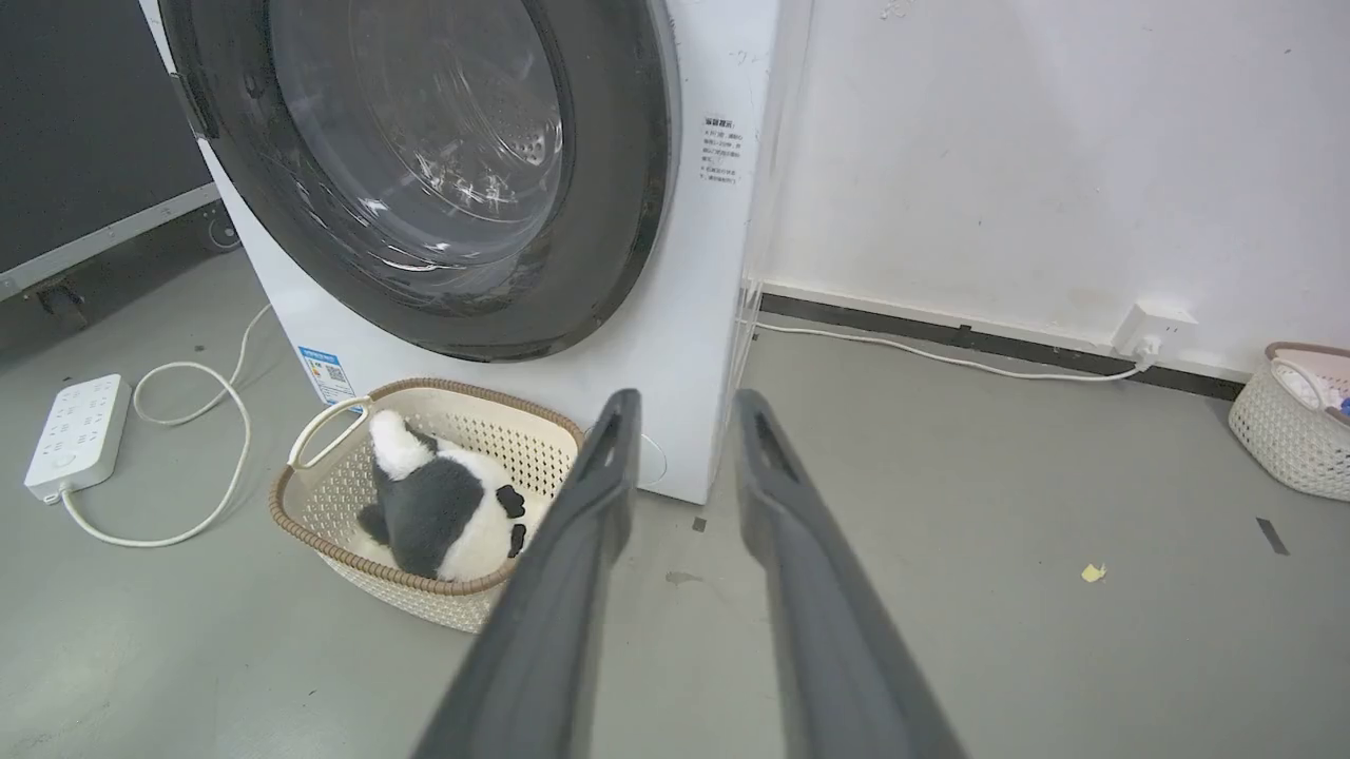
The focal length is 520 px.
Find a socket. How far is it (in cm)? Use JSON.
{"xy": [1164, 323], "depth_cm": 84.3}
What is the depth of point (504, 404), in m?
0.632
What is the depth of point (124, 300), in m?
1.060
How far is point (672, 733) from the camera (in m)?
0.501
